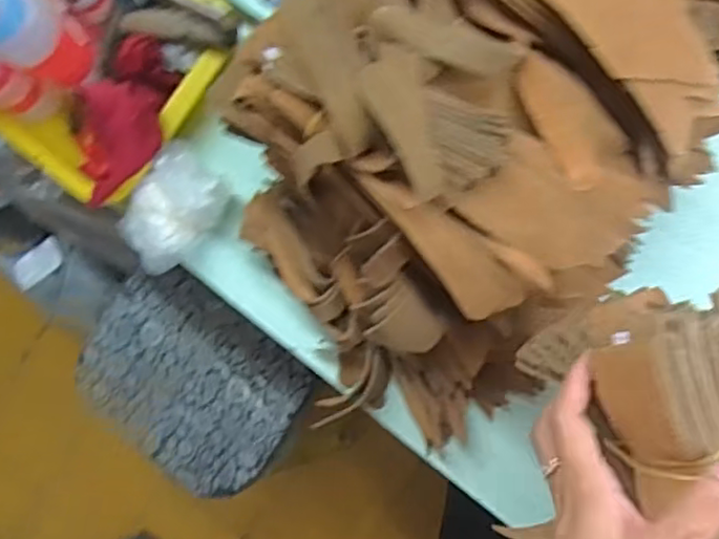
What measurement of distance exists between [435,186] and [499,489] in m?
0.310

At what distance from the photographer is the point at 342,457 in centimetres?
135.4

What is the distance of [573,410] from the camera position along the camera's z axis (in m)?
0.321

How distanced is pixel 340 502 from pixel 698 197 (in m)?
1.038

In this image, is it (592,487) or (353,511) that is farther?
(353,511)

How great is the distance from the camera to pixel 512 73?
14.36 inches

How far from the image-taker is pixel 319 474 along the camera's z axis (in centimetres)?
135.4

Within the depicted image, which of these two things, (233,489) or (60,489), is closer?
(233,489)

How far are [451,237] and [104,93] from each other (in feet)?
1.062

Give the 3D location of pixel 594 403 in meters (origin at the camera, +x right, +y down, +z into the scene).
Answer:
(0.118, 0.067, 0.332)

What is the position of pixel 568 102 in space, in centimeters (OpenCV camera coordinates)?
(11.2, -8.9, 36.1)

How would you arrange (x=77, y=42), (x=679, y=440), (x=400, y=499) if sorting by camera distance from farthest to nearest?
(x=400, y=499) > (x=77, y=42) > (x=679, y=440)

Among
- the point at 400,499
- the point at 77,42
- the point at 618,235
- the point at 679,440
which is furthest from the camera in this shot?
the point at 400,499

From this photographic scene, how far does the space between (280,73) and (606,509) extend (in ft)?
0.865

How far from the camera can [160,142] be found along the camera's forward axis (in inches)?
22.32

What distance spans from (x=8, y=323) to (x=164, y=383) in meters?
0.825

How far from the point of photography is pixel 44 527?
1432mm

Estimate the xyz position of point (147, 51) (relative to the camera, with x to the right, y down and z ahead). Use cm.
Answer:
(-17.0, -17.6, 57.2)

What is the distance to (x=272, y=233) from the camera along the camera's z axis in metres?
0.517

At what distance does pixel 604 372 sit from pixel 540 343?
56mm

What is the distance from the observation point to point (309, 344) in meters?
0.573

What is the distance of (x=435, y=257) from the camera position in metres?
0.371

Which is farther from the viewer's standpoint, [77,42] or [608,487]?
[77,42]
